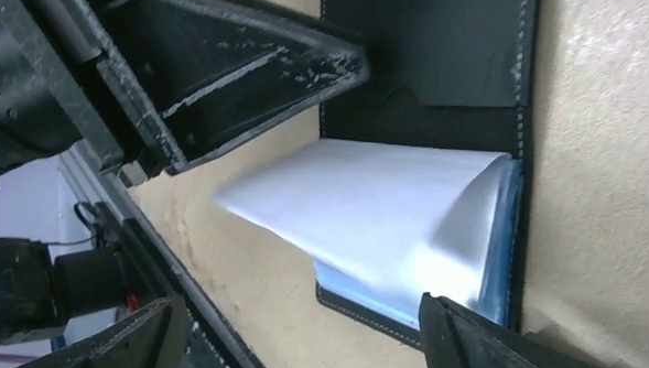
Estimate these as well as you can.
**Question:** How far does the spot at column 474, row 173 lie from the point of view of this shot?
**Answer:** About 15.8 cm from the camera.

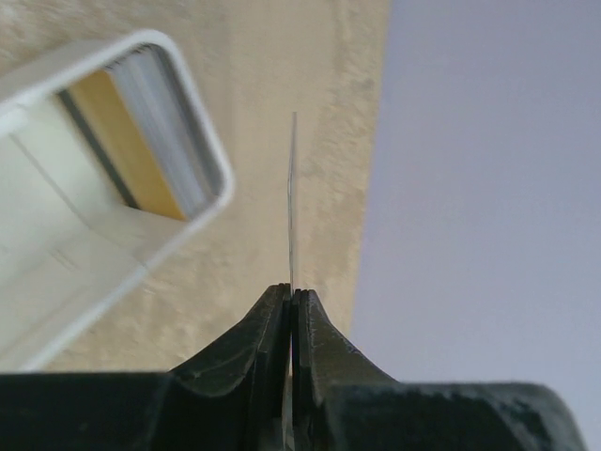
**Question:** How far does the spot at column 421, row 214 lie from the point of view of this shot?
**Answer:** About 44.2 cm from the camera.

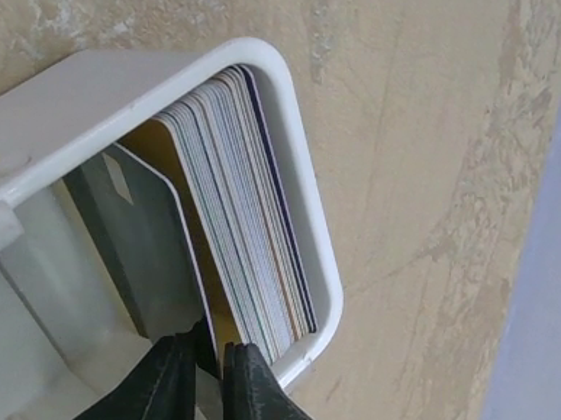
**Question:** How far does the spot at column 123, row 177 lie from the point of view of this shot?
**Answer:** About 14.5 cm from the camera.

